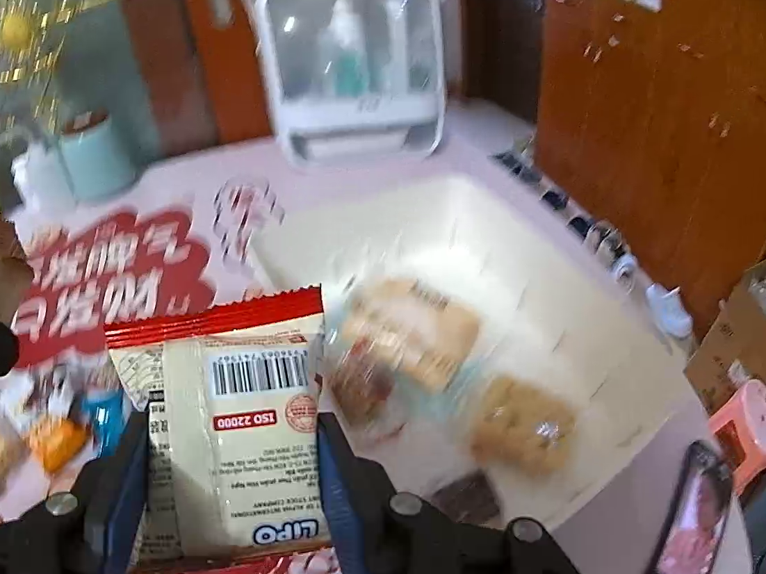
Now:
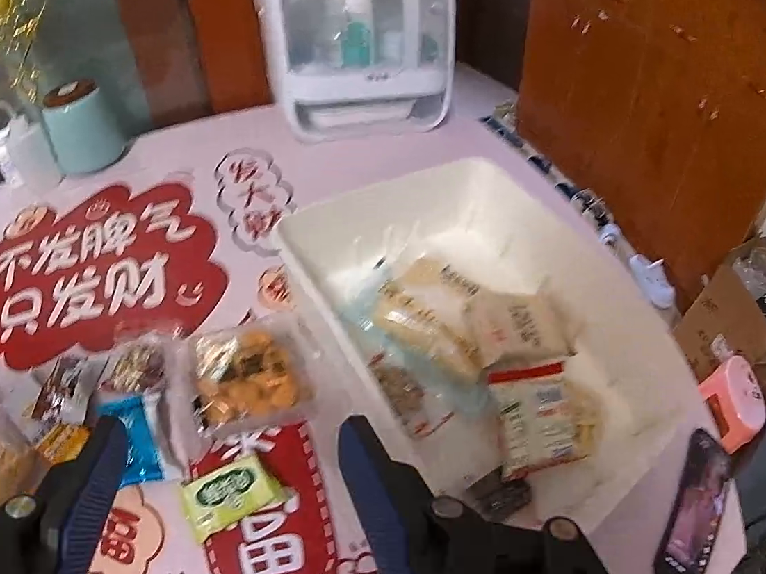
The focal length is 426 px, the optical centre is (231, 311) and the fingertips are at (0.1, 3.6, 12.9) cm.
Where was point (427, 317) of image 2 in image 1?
[393, 328]
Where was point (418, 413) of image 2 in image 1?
[382, 416]
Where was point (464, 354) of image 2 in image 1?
[430, 363]
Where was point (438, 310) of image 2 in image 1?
[404, 322]
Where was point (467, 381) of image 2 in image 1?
[433, 389]
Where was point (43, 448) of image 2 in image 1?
[29, 437]
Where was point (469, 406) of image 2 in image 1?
[435, 412]
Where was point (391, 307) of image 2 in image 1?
[357, 319]
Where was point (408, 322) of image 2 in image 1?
[373, 332]
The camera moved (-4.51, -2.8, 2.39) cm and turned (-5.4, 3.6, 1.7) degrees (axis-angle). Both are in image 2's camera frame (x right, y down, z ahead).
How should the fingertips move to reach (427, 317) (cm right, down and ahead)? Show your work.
Same point in image 1: (393, 328)
Lens distortion: too large to triangulate
Depth by eye ≈ 31.8 cm
Right of the camera ≈ 15.8 cm
Down from the camera ≈ 0.5 cm
Offset = (right, down, depth) - fingertips = (15.8, 0.5, 31.8) - (0.1, 3.6, 12.9) = (15.7, -3.1, 18.9) cm
Is that point where the fingertips would close? no
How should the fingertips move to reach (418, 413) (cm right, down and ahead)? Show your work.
Same point in image 1: (382, 416)
Lens distortion: too large to triangulate
Depth by eye ≈ 30.2 cm
Right of the camera ≈ 14.5 cm
Down from the camera ≈ 7.9 cm
Offset = (right, down, depth) - fingertips = (14.5, 7.9, 30.2) - (0.1, 3.6, 12.9) = (14.4, 4.3, 17.3) cm
Is that point where the fingertips would close? no
